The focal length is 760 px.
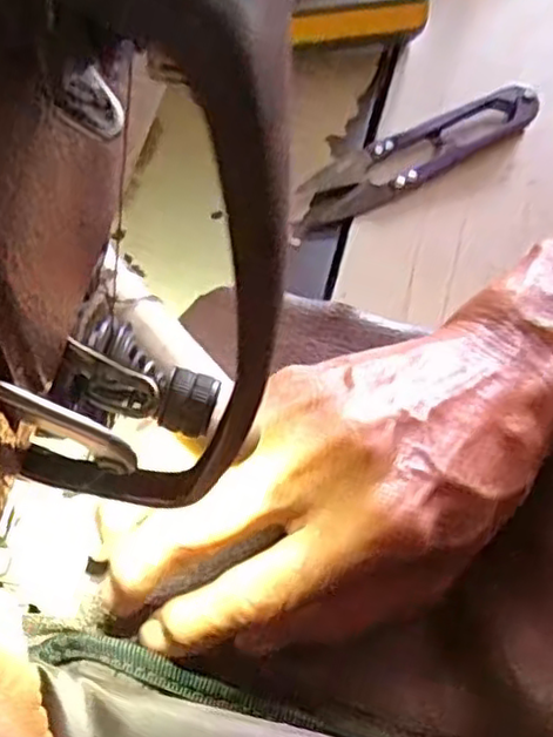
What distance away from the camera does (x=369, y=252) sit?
1.049ft

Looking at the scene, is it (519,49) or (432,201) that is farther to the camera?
(519,49)

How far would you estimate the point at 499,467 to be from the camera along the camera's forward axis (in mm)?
234

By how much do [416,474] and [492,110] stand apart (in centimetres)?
19.2

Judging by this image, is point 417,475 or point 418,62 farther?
point 418,62

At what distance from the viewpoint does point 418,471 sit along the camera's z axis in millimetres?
216

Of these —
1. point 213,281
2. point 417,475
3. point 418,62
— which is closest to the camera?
point 417,475

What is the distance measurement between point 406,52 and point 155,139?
0.114 metres

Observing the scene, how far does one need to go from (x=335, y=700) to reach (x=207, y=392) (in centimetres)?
14.2

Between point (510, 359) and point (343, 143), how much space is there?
13.3 centimetres

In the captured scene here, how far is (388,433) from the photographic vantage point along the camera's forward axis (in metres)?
0.220

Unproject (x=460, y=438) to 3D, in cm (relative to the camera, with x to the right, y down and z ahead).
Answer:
(5.1, 2.2, 22.9)

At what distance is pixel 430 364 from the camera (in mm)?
250

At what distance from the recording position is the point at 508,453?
0.238 meters

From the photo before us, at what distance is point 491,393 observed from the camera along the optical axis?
0.799ft

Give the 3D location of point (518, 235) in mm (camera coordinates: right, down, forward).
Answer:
(91, -46, 337)

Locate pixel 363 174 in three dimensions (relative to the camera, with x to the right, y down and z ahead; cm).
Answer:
(3.1, -7.1, 33.3)

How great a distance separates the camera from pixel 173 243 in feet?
1.030

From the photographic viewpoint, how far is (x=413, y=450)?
0.721 feet

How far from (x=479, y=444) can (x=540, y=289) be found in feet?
0.207

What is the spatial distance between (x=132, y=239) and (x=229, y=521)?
5.62 inches

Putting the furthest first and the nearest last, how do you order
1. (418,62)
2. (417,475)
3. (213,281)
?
(418,62) > (213,281) > (417,475)
